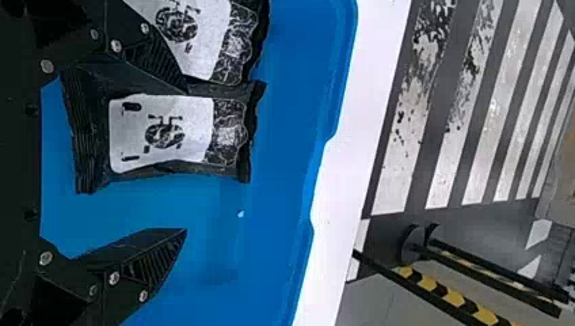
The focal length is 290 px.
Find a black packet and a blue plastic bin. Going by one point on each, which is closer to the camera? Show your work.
Black packet: at (94, 91), depth ≈ 19.7 cm
Blue plastic bin: at (233, 281), depth ≈ 30.7 cm
Compare the depths: 19.7 < 30.7
Closer: black packet
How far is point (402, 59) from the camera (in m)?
1.68
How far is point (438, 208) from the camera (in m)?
2.48
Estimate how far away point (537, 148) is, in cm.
411.7
